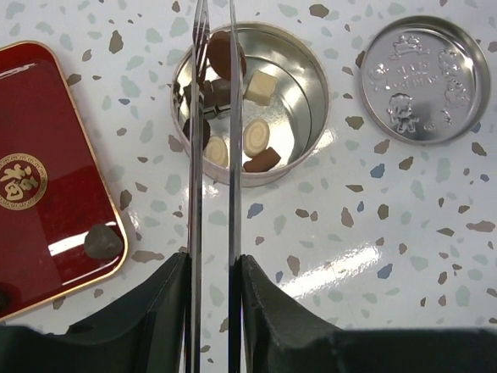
- which direction does the red tray at pixel column 18, row 120 need to be dragged to reach the cream-white cube at pixel column 262, row 84, right or left? Format: JSON
- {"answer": "right"}
- Looking at the picture, are the fingertips to the right or to the left of the tin lid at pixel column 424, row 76? Format: JSON
- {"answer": "left"}
- In which horizontal direction in the image should the gripper be moved to increase its clearance from the round tin at pixel column 296, row 112? Format: JSON
- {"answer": "left"}
